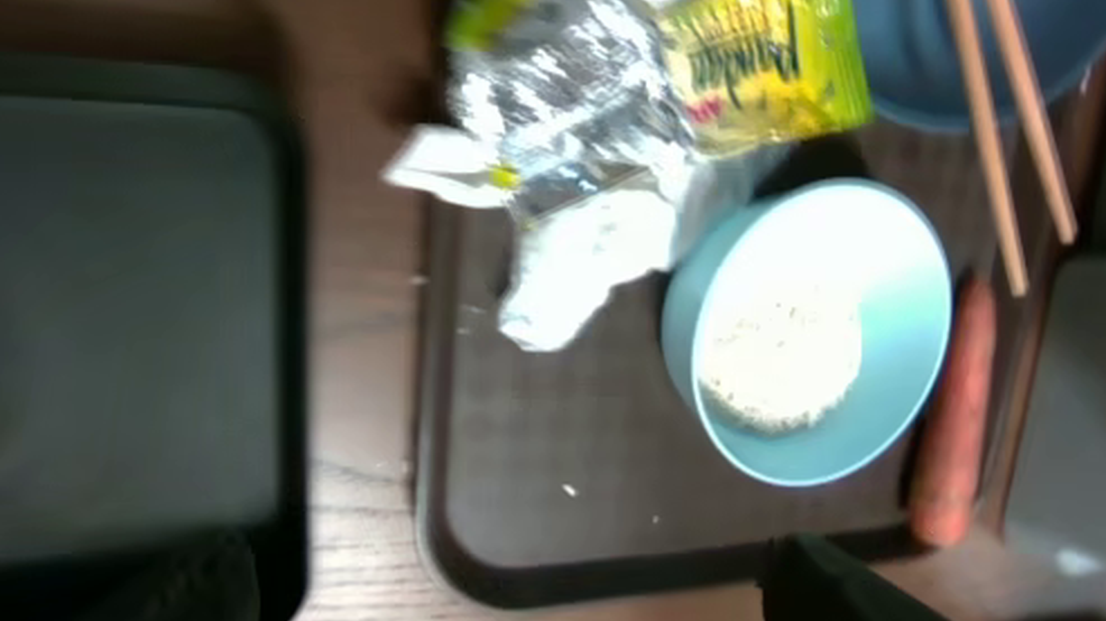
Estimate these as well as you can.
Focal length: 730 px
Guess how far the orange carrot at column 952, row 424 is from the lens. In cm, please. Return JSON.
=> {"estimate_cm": 35.1}
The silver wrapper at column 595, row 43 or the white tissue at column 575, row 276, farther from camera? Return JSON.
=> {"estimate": "white tissue"}
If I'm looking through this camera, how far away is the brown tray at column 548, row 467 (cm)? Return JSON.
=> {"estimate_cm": 30.8}
